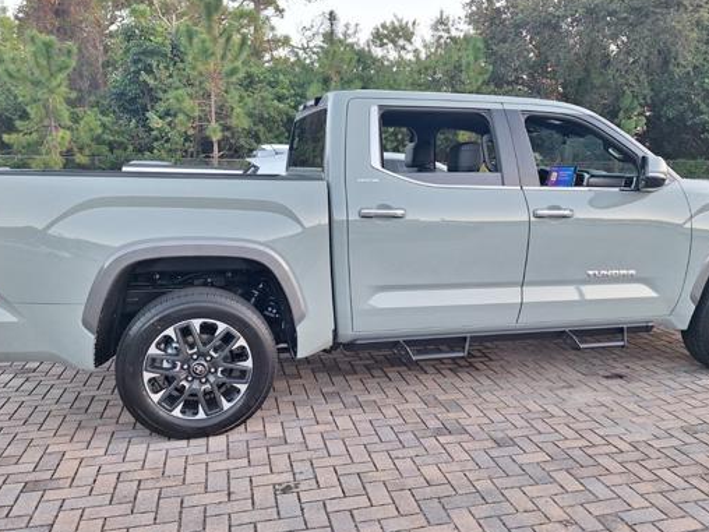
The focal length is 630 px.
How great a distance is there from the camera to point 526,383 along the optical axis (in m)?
4.33

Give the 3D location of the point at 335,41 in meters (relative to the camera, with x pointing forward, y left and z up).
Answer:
(18.62, 0.55, 6.66)

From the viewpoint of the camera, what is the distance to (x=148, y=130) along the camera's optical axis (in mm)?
22295

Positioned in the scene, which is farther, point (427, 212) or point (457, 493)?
point (427, 212)

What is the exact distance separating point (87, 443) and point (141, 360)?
0.59 meters

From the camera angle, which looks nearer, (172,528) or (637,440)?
(172,528)

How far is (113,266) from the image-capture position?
3286 millimetres

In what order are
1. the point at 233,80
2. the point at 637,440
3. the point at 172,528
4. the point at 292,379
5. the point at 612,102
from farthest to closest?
the point at 612,102 → the point at 233,80 → the point at 292,379 → the point at 637,440 → the point at 172,528

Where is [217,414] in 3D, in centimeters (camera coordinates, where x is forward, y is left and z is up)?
(355, 76, -82)

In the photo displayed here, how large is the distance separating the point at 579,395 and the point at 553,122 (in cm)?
184

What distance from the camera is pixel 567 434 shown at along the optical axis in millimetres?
3523

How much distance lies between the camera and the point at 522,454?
3.30 metres

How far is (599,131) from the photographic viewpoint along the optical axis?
4.17 m

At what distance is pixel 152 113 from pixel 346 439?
19425 millimetres

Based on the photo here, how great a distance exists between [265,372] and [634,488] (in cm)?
198

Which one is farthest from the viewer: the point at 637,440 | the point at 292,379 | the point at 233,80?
the point at 233,80

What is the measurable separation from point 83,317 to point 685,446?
330cm

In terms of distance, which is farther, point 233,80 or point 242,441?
point 233,80

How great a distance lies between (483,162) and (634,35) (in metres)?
18.0

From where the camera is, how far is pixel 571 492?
9.59ft

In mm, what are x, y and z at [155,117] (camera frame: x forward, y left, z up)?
(20220, 6292, 4696)

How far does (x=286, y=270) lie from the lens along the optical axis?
3.50 metres

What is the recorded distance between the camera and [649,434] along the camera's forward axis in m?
3.51
